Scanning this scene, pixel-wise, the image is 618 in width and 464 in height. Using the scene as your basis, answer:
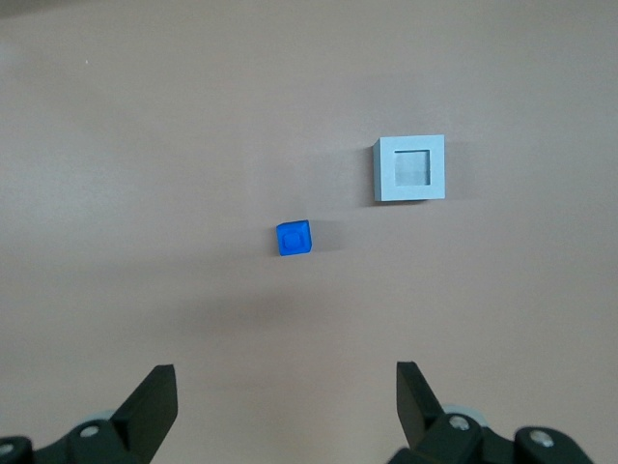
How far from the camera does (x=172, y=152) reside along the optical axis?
618 millimetres

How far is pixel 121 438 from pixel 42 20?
75.4cm

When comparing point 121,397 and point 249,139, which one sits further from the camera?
point 121,397

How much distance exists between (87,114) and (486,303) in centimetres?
73.7

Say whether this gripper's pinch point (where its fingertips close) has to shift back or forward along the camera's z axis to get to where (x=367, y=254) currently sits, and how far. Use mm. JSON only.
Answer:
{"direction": "forward", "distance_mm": 465}

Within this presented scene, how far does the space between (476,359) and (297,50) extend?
23.27 inches

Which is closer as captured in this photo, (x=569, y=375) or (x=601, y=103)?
(x=601, y=103)

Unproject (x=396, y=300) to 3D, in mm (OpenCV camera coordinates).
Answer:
(139, 113, 624)

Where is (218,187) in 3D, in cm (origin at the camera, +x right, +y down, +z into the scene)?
(-15.8, -7.6, 62.1)

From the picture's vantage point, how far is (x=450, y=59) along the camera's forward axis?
0.589 meters

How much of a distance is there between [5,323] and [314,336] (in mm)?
548

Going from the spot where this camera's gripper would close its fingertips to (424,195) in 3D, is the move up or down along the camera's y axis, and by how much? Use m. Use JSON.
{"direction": "up", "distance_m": 0.106}

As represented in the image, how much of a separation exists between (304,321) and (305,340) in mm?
34

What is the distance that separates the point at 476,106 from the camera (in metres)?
0.593

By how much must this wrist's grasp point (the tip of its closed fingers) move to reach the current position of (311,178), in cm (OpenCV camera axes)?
(0.7, -14.3, 45.9)

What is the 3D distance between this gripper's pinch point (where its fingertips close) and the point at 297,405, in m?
0.550

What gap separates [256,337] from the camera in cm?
63.8

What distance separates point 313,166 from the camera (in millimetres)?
612

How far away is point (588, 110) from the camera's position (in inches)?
23.06

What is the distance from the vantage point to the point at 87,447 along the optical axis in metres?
0.090

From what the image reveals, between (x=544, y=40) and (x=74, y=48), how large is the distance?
2.489ft

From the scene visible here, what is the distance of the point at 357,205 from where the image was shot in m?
0.614

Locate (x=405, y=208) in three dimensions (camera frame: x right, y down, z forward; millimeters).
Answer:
(151, -40, 611)

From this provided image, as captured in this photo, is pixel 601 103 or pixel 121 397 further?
pixel 121 397

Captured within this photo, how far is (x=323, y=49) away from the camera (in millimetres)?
596
